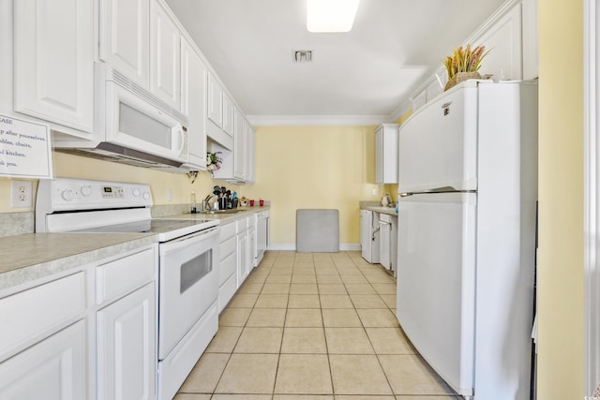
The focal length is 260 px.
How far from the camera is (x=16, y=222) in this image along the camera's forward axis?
1096 mm

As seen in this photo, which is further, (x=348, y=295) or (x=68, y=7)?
(x=348, y=295)

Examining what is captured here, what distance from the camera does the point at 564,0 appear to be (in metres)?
0.95

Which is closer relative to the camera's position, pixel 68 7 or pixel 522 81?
pixel 68 7

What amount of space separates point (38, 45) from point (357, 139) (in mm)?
4484

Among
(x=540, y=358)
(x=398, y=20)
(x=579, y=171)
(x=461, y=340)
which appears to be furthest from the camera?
(x=398, y=20)

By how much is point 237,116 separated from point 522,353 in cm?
347

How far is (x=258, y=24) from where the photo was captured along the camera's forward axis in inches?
89.7

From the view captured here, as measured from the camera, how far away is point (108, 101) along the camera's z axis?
1.17 m

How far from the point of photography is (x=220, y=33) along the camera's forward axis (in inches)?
94.2

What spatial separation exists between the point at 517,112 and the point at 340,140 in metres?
3.70

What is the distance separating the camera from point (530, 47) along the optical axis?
150 centimetres

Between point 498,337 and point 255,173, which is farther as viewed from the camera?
point 255,173

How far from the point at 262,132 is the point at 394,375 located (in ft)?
14.0

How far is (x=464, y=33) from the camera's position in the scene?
236 centimetres

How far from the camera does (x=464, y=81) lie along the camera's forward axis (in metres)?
1.40

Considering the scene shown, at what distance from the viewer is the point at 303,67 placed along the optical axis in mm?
3014

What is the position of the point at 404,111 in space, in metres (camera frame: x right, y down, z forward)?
(1.73, -1.46, 4.32)

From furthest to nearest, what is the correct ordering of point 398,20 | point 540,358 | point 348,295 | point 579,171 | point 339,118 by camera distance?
point 339,118
point 348,295
point 398,20
point 540,358
point 579,171

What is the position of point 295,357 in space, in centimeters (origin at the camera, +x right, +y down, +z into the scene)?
(-3, 103, 170)

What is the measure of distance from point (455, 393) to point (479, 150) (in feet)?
4.27

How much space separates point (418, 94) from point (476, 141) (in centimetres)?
195

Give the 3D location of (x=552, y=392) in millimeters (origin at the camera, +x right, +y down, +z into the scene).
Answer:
(996, 762, 1027)
